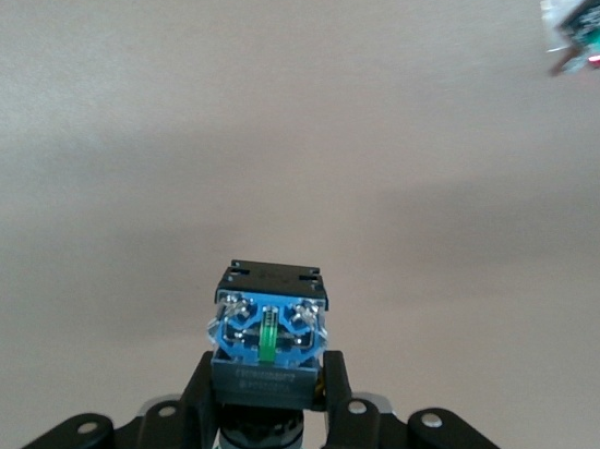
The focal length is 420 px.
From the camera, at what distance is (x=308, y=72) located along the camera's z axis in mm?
246

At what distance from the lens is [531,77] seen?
9.55 inches

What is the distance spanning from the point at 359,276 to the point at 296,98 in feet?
0.406

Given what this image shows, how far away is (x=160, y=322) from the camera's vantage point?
30.4 centimetres

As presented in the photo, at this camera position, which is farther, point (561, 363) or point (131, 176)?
point (561, 363)

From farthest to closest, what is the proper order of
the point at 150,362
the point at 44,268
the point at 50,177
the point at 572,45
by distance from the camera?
the point at 150,362
the point at 44,268
the point at 50,177
the point at 572,45

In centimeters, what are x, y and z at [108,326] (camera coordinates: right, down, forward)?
(-13.9, 7.4, 30.7)

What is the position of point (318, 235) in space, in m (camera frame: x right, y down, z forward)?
(0.012, 0.007, 0.279)

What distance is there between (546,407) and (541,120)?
21.4cm

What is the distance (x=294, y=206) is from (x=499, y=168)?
0.427 feet

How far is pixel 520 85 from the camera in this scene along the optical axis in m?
0.244

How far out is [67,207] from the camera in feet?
0.913

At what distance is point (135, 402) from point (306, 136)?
0.795 feet

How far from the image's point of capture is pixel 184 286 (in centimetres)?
29.4

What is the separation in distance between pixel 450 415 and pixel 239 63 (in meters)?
0.211

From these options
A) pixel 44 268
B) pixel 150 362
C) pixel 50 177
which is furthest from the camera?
pixel 150 362

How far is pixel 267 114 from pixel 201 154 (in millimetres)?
49

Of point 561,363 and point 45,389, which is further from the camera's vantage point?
point 45,389

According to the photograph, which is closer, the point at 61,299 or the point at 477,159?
the point at 477,159

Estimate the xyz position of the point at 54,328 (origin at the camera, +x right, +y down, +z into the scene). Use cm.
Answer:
(-18.0, 7.6, 30.9)

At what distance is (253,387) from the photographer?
0.428 ft

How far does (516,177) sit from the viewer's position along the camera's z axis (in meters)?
0.262

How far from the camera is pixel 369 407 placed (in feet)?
0.386
